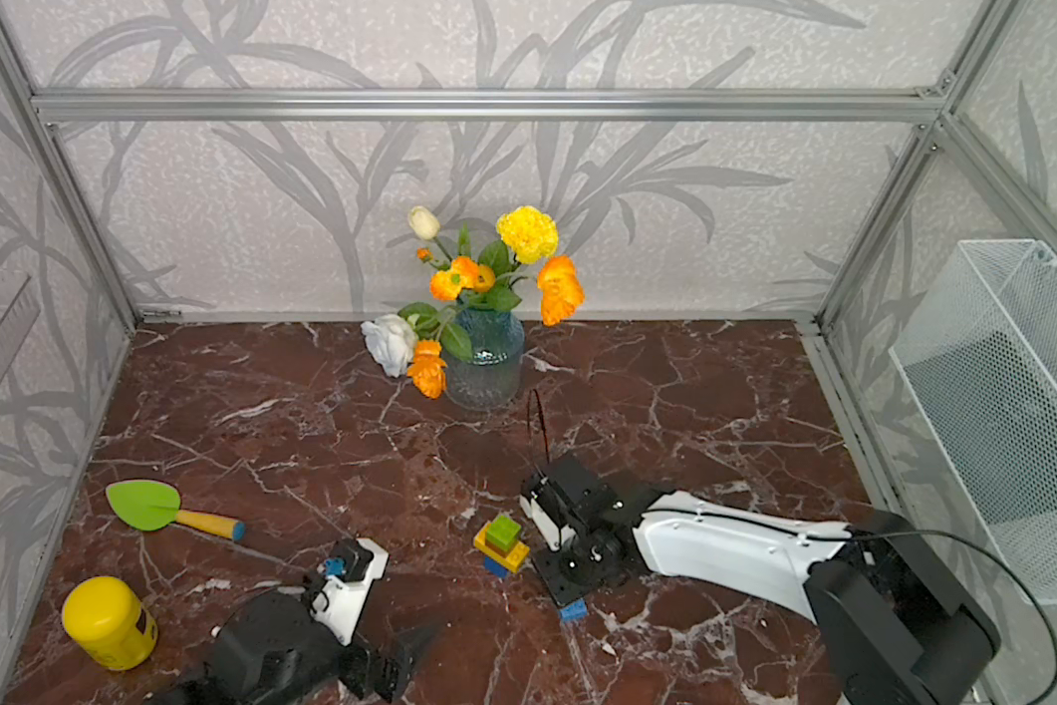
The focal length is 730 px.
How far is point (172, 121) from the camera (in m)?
0.999
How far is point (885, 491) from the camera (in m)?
1.069
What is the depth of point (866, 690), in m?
0.489
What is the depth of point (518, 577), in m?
0.934
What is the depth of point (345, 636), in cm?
68.1
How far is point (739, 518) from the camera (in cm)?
59.3
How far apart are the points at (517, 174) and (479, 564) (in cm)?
55.7
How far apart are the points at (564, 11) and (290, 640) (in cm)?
77.6
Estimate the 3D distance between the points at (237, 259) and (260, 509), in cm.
42.1
